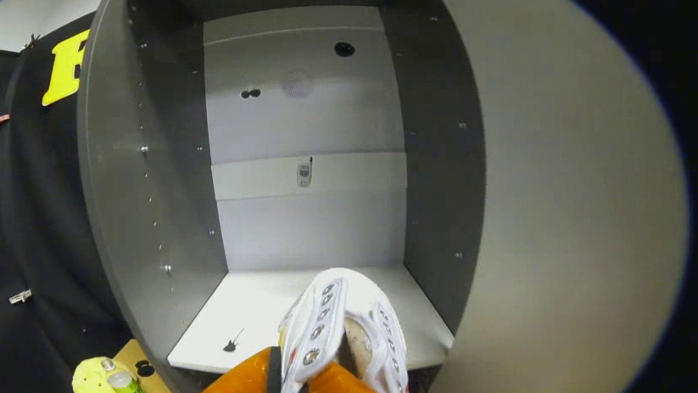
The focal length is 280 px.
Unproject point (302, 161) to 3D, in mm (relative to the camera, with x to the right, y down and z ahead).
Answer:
(-78, -70, 473)

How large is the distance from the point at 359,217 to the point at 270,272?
0.200m

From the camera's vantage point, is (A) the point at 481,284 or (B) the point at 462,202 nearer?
(A) the point at 481,284

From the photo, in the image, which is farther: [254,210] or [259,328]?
[254,210]

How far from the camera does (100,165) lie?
0.530ft

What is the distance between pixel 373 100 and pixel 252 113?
214mm

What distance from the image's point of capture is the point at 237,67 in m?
0.426

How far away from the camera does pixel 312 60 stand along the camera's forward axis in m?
0.444

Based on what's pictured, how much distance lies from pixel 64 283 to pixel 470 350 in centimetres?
93.0

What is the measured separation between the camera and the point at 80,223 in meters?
0.442

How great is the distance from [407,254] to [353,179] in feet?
0.599

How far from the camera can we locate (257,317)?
320 millimetres

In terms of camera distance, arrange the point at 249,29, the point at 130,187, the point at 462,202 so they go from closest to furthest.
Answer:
the point at 130,187 → the point at 462,202 → the point at 249,29

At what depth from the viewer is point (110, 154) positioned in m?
0.176

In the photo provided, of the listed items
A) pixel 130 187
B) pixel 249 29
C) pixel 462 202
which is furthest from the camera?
pixel 249 29

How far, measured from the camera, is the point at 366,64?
0.457 metres

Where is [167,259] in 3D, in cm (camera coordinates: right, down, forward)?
(-21.0, 8.1, 26.6)

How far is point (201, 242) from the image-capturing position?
37.7 centimetres

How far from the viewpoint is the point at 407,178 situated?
493mm

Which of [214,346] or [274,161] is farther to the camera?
[274,161]

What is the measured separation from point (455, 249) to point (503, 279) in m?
0.116

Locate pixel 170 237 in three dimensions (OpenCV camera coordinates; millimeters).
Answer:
(-214, 53, 283)

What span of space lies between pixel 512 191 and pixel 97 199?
1.069 ft
